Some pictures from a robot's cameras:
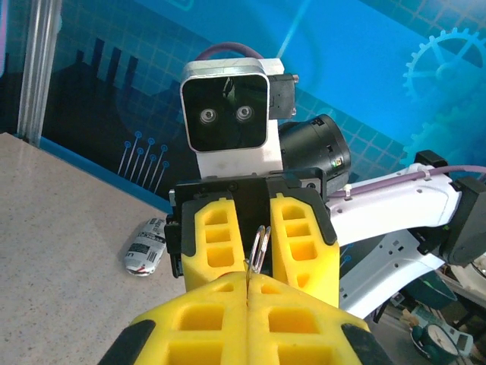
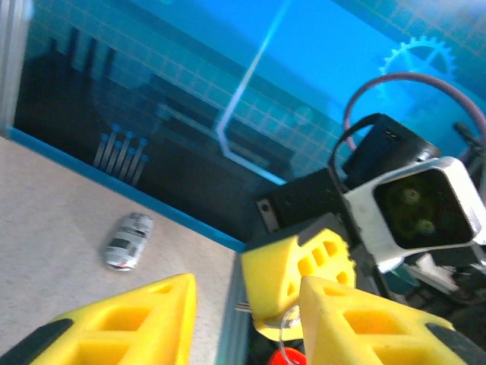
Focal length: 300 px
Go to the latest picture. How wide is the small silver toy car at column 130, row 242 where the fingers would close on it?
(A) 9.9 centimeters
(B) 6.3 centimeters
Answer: B
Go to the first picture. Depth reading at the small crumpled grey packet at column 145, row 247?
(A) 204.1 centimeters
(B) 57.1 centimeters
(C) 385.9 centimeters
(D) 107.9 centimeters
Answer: B
